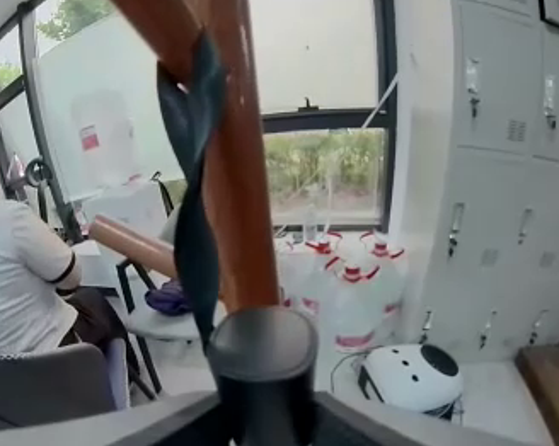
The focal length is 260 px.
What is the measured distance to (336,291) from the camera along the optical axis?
100.4cm

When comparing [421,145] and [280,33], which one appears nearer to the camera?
[421,145]

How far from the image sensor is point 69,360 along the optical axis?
0.385 meters

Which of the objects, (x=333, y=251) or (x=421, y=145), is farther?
(x=333, y=251)

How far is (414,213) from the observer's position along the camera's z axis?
1055 millimetres

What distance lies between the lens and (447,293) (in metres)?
0.884

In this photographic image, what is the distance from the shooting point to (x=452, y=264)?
33.05 inches

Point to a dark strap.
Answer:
(191, 160)

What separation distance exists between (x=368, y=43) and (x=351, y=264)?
119.0 cm

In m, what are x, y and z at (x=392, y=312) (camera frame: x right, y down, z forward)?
(0.536, 0.407, 1.100)

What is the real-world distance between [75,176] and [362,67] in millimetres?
2232

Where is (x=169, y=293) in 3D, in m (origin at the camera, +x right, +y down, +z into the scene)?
(-0.396, 0.246, 0.853)

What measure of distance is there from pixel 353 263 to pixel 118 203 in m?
1.094

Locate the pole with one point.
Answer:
(213, 34)

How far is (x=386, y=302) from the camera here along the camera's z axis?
105.5 centimetres

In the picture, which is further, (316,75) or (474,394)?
(316,75)

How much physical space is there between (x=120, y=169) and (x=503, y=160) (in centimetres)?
155.6

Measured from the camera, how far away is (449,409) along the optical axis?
74.4 cm

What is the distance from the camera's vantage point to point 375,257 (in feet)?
3.440
